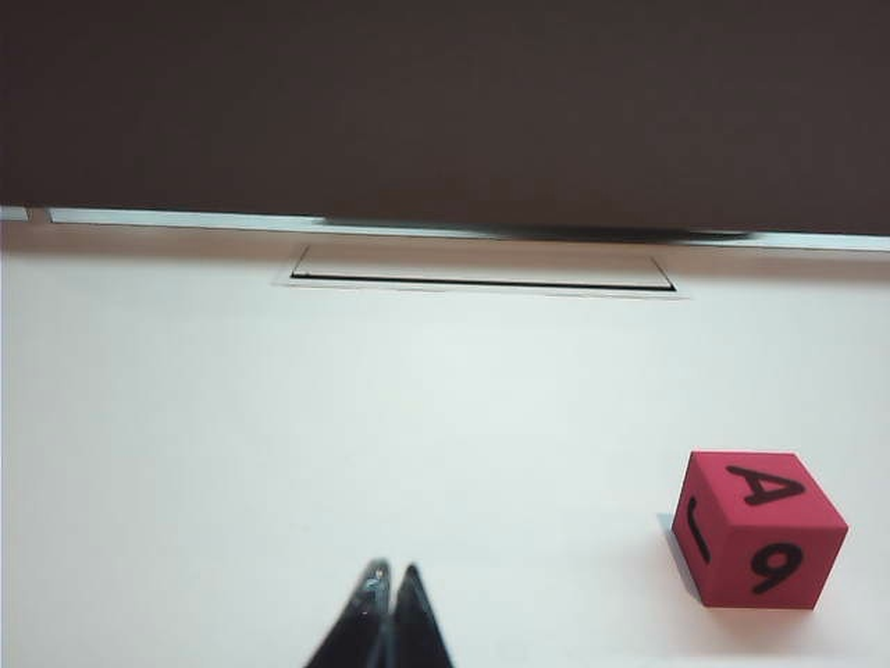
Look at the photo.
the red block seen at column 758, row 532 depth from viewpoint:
26.9 cm
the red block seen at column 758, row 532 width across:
7.7 cm
